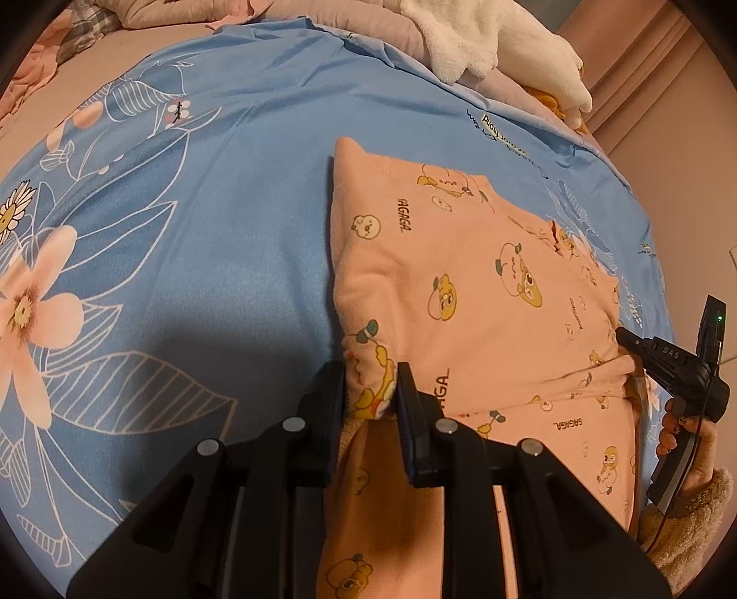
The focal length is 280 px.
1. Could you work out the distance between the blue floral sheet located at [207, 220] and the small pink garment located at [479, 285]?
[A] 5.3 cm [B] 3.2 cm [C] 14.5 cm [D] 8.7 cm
C
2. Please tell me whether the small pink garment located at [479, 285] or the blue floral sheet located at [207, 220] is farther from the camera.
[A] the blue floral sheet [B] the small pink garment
B
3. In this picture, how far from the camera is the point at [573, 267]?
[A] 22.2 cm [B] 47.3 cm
A
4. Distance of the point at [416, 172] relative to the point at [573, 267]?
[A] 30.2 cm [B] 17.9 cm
B
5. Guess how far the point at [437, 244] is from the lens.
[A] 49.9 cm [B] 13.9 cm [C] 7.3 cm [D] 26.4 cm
B
